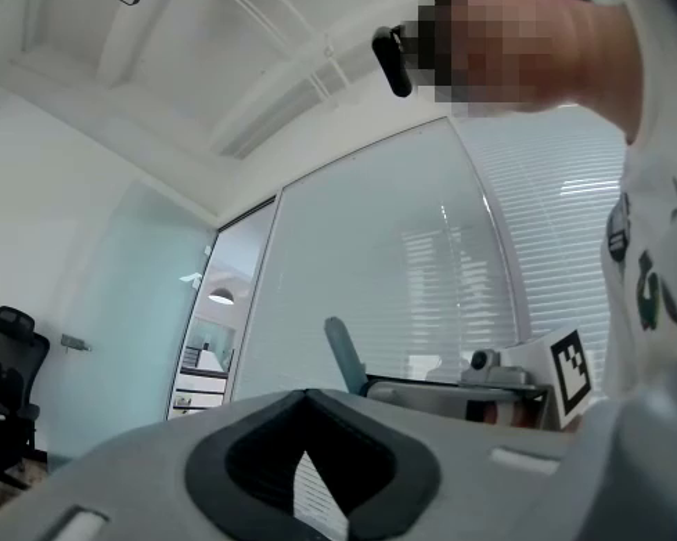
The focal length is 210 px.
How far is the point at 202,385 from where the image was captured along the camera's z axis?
1.548 m

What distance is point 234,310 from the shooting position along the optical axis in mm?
1987

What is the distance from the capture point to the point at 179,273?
1.483 m

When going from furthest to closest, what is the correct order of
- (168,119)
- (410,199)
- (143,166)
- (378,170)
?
(168,119) → (143,166) → (378,170) → (410,199)

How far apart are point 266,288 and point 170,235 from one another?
1205 millimetres

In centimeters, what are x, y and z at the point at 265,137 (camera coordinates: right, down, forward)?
(-81.8, -160.4, 219.8)

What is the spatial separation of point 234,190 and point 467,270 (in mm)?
2208

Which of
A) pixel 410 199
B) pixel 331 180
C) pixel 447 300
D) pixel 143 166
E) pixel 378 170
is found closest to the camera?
pixel 447 300

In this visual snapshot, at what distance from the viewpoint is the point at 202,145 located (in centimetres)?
192.4

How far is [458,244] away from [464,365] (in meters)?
0.377

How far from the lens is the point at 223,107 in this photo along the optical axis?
179.9cm

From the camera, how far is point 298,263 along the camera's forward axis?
0.995 metres

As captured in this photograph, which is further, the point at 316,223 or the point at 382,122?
the point at 382,122

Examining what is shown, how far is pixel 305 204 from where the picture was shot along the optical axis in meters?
1.181

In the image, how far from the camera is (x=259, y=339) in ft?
2.989

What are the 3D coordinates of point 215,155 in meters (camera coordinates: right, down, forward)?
(-1.389, -1.392, 2.060)

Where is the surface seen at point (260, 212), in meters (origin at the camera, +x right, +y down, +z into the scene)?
(-0.606, -0.475, 1.579)

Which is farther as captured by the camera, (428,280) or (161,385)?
(161,385)

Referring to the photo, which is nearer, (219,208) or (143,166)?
(143,166)

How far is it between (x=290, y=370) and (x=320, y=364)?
146mm

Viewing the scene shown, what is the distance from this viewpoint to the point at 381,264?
30.44 inches

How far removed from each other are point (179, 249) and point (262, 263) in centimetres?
101.2

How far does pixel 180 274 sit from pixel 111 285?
575 mm
